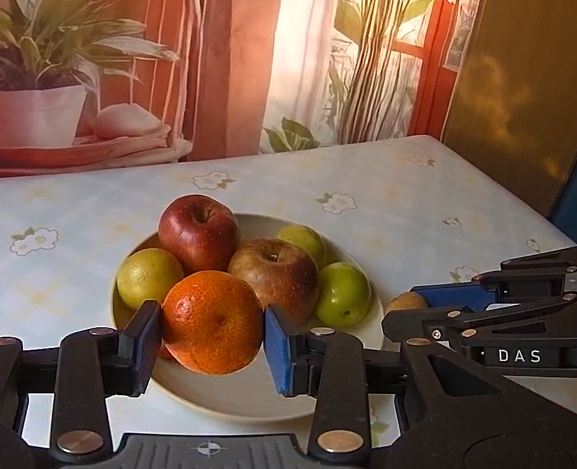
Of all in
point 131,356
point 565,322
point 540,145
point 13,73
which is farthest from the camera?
point 540,145

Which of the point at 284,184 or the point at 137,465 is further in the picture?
the point at 284,184

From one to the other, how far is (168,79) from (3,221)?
0.281 metres

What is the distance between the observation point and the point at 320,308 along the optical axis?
0.314 metres

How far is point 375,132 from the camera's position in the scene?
74.5 cm

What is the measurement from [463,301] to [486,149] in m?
0.660

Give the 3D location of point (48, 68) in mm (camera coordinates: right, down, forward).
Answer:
(-278, -196, 439)

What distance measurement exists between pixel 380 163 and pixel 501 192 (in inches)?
7.33

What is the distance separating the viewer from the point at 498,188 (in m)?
0.582

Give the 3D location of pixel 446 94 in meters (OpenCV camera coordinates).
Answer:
(0.305, -0.252, 0.766)

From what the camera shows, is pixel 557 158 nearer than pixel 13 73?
No

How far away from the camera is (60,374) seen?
7.7 cm

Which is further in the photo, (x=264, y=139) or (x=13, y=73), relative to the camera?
(x=264, y=139)

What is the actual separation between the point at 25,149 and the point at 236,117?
299 millimetres

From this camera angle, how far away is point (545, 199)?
0.847 m

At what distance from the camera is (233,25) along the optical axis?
0.524 meters

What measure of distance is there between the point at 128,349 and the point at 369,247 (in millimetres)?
342

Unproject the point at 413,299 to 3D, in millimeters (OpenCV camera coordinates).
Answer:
(76, 39, 258)

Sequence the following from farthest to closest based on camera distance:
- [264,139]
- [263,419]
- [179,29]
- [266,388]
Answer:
[264,139]
[179,29]
[266,388]
[263,419]

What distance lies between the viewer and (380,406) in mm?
284

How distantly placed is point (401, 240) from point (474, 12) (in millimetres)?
509

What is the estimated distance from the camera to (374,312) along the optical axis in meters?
0.325

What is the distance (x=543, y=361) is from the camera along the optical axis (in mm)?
160
